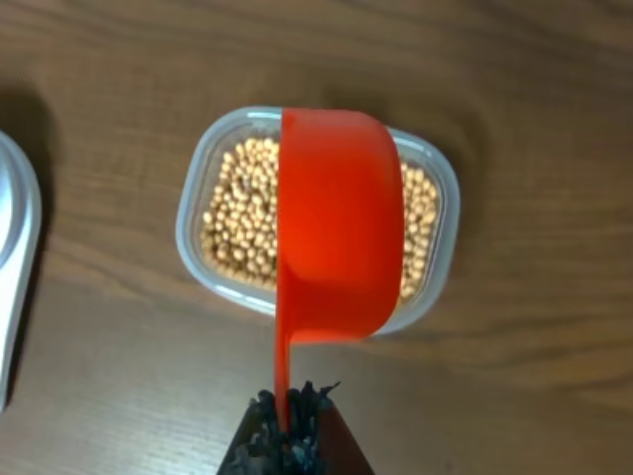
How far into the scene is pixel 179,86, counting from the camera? About 39.9 cm from the camera.
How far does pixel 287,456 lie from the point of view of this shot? It's about 7.5 cm away.
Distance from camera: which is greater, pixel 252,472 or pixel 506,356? Pixel 506,356 is farther.
